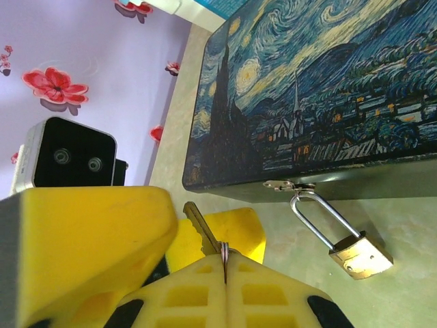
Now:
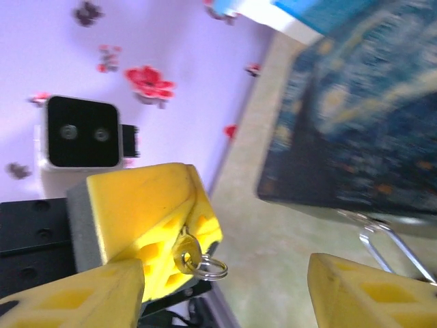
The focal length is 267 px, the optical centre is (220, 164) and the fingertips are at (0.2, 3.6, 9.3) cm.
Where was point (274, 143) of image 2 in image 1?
[196, 130]
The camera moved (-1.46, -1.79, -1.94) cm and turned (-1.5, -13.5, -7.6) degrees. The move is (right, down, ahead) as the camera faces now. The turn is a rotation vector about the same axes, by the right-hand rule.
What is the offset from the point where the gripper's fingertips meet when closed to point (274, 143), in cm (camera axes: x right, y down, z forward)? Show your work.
Same point in image 1: (196, 130)
Lens distortion: small
With the camera's turn undone = (196, 130) rotated by (1.5, 13.5, 7.6) degrees = (264, 124)
Disparity in y = 124 - 143 = -19 px
Pixels from centre = 124 - 164 = -40 px
Depth = (focal length · move down - pixels from centre · move ahead) / disparity = (267 · (-1.79) - (-40) · (-1.94)) / (-19) = (-477.93 - 77.6) / (-19) = -555.53 / (-19) = 29.2 cm
Right of the camera = (x - centre x) · depth / focal length = (274 - 220) · 29.2 / 267 = 5.9 cm
Down from the camera = (y - centre y) · depth / focal length = (143 - 164) · 29.2 / 267 = -2.3 cm
Offset = (right, down, depth) - fingertips = (5.9, -2.3, 29.2) - (0.2, 3.6, 9.3) = (5.7, -5.9, 19.9) cm
Would the fingertips close on that exact spot? no
